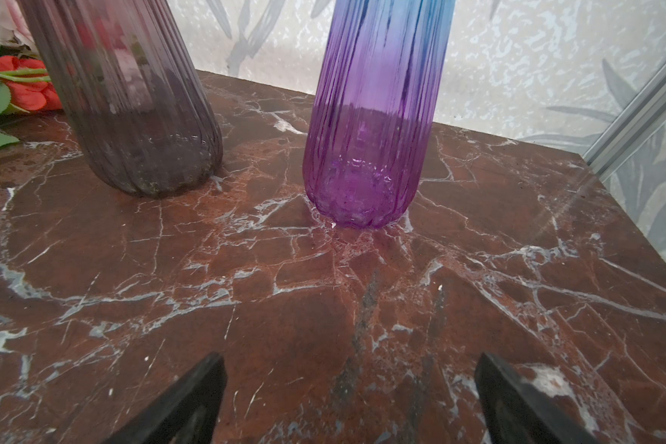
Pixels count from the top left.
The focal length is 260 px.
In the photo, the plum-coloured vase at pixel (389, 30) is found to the right of the gripper.
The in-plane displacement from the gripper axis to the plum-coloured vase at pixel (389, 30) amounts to 2.6 centimeters to the right and 11.1 centimeters up.
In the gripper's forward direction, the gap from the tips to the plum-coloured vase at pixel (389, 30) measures 11.2 centimeters.
